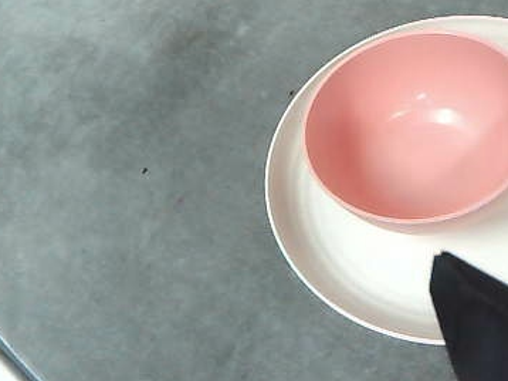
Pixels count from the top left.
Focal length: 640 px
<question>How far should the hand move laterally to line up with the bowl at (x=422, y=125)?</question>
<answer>right: 13.9 cm</answer>
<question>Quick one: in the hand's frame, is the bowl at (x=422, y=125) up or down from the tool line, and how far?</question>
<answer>down: 7.4 cm</answer>
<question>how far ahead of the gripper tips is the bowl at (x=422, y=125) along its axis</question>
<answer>26.2 cm</answer>
